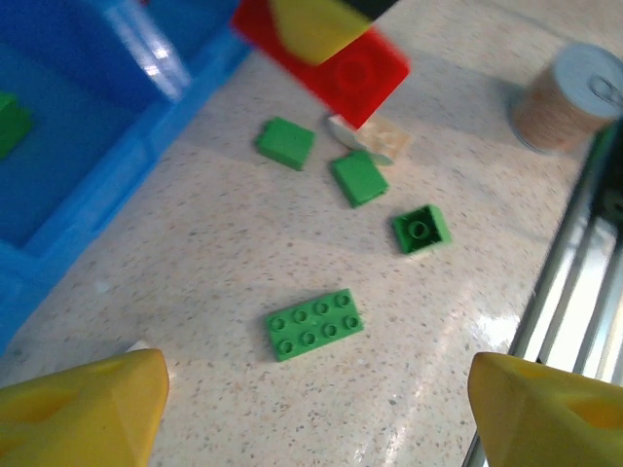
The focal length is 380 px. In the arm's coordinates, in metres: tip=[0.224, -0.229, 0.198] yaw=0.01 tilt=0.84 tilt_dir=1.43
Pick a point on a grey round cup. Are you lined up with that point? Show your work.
Grey round cup: at (569, 97)
Spot straight below the gripper: (276, 371)
Error right in the image ≈ 0.226 m
Error up in the image ≈ 0.210 m
Image right, in the arm's axes = (cos(yaw), sin(yaw)) = (cos(0.01), sin(0.01)) = (1.000, 0.010)
Image up, in the arm's axes = (-sin(yaw), cos(yaw)) = (-0.010, 1.000)
Move = error right × image right + error up × image up = 0.226 × (1.000, 0.010) + 0.210 × (-0.010, 1.000) = (0.224, 0.212) m
Target = tip + move = (0.224, -0.229) + (0.224, 0.212) = (0.448, -0.017) m
Length of the move = √(0.224² + 0.212²) = 0.308 m
Lined up (within 0.02 m)? 0.308 ≥ 0.02, so no
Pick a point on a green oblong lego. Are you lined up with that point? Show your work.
Green oblong lego: at (313, 324)
Spot straight below the gripper: (276, 371)
Error right in the image ≈ 0.023 m
Error up in the image ≈ 0.031 m
Image right, in the arm's axes = (cos(yaw), sin(yaw)) = (cos(0.01), sin(0.01)) = (1.000, 0.010)
Image up, in the arm's axes = (-sin(yaw), cos(yaw)) = (-0.010, 1.000)
Move = error right × image right + error up × image up = 0.023 × (1.000, 0.010) + 0.031 × (-0.010, 1.000) = (0.023, 0.031) m
Target = tip + move = (0.224, -0.229) + (0.023, 0.031) = (0.247, -0.198) m
Length of the move = √(0.023² + 0.031²) = 0.039 m
Lined up (within 0.02 m)? 0.039 ≥ 0.02, so no
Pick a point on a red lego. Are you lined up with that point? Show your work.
Red lego: at (336, 64)
Spot straight below the gripper: (276, 371)
Error right in the image ≈ 0.009 m
Error up in the image ≈ 0.109 m
Image right, in the arm's axes = (cos(yaw), sin(yaw)) = (cos(0.01), sin(0.01)) = (1.000, 0.010)
Image up, in the arm's axes = (-sin(yaw), cos(yaw)) = (-0.010, 1.000)
Move = error right × image right + error up × image up = 0.009 × (1.000, 0.010) + 0.109 × (-0.010, 1.000) = (0.008, 0.109) m
Target = tip + move = (0.224, -0.229) + (0.008, 0.109) = (0.232, -0.120) m
Length of the move = √(0.008² + 0.109²) = 0.109 m
Lined up (within 0.02 m)? 0.109 ≥ 0.02, so no
